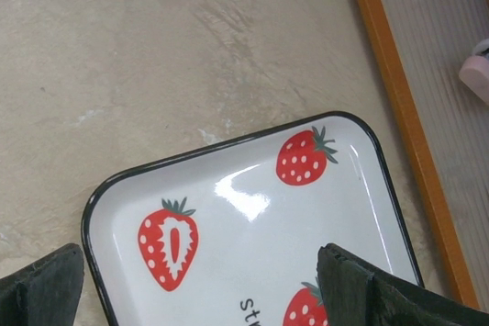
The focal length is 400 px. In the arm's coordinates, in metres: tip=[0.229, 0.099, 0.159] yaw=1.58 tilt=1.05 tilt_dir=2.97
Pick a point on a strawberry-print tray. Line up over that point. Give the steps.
Strawberry-print tray: at (209, 222)
Spot straight below the gripper: (141, 255)
Error right in the image ≈ 0.052 m
Error up in the image ≈ 0.025 m
Image right, in the arm's axes = (cos(yaw), sin(yaw)) = (cos(1.58), sin(1.58)) = (-0.009, 1.000)
Image up, in the arm's axes = (-sin(yaw), cos(yaw)) = (-1.000, -0.009)
Move = error right * image right + error up * image up = 0.052 * (-0.009, 1.000) + 0.025 * (-1.000, -0.009) = (-0.025, 0.052) m
Goal = tip + move = (0.229, 0.099) + (-0.025, 0.052) = (0.204, 0.151) m
Length of the move = sqrt((-0.025)^2 + 0.052^2) = 0.058 m
Lined up to begin with (within 0.02 m)? 0.058 >= 0.02, so no
